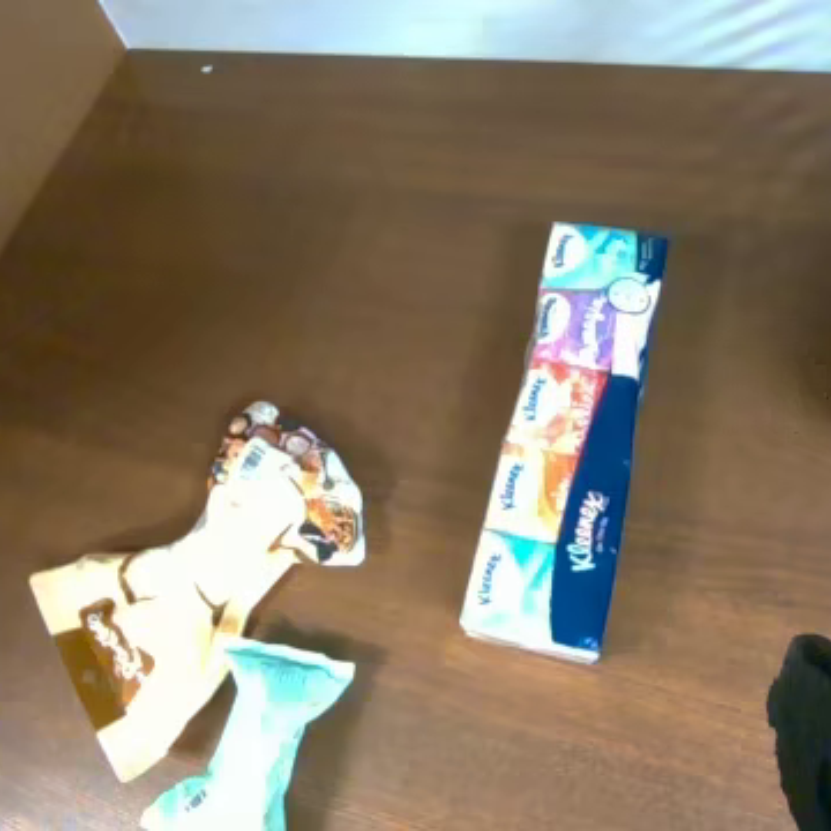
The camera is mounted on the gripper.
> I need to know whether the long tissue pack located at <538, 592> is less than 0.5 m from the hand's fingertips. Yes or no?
yes
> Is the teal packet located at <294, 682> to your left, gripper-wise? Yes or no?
yes
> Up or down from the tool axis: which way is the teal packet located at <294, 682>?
down
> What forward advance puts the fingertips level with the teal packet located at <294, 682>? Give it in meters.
0.248 m
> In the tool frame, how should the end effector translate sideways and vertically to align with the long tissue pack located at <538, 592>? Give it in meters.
right by 0.067 m, down by 0.183 m
